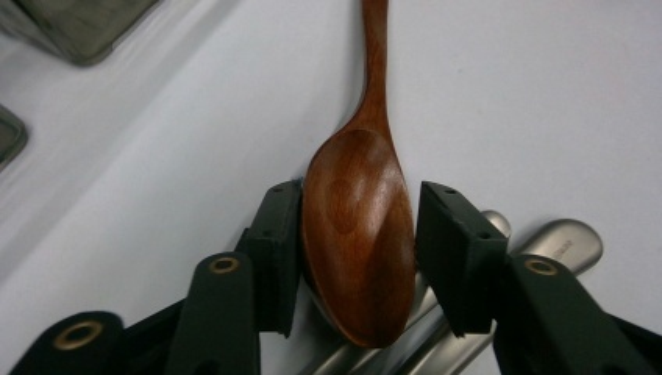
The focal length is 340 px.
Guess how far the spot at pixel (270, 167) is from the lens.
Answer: Maybe 0.124m.
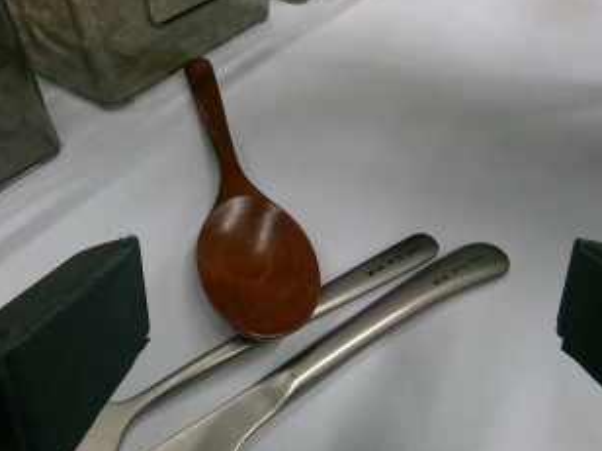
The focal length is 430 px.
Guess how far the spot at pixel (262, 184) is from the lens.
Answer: Maybe 0.197m.
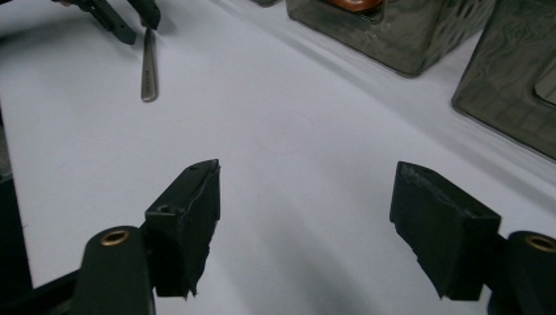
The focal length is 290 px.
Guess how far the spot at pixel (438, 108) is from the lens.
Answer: Maybe 0.188m.
